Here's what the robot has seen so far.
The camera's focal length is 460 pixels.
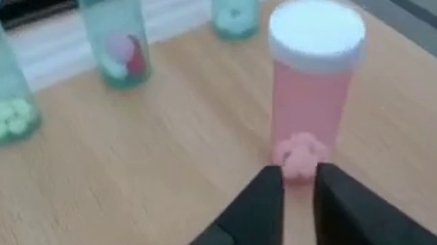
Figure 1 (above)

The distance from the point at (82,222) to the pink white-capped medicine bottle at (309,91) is 8 cm.
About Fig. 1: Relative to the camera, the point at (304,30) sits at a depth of 12 cm.
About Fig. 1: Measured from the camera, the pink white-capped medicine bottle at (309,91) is 13 cm away.
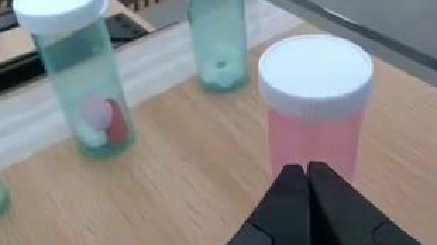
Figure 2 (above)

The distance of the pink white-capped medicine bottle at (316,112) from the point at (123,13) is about 47 cm.
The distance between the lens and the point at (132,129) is 18 cm.
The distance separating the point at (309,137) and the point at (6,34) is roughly 54 cm.
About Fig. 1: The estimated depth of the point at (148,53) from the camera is 20 cm.
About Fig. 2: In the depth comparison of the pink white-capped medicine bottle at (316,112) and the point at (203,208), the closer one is the pink white-capped medicine bottle at (316,112).
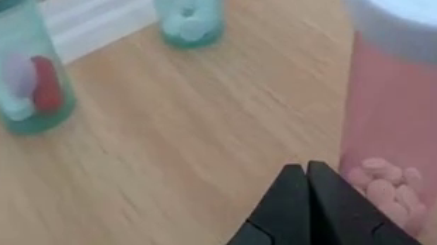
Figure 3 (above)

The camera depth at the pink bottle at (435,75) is 7 cm.
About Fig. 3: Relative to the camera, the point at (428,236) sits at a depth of 10 cm.
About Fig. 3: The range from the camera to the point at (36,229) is 11 cm.
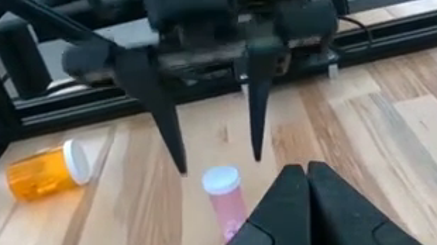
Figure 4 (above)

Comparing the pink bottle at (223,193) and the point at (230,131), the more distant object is the point at (230,131).
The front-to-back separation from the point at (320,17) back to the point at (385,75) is 22 cm.
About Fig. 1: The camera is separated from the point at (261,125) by 18 cm.
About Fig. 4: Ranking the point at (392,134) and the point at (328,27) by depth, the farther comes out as the point at (392,134).
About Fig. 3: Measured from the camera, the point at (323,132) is 12 cm away.
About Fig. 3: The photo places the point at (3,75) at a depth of 12 cm.
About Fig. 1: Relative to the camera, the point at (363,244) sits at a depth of 7 cm.
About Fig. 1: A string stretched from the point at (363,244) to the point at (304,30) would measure 7 cm.
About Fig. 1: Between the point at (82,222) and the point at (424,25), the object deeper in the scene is the point at (424,25).
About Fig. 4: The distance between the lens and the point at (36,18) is 52 cm.
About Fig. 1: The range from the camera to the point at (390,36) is 21 cm.
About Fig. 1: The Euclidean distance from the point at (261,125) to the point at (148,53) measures 6 cm.
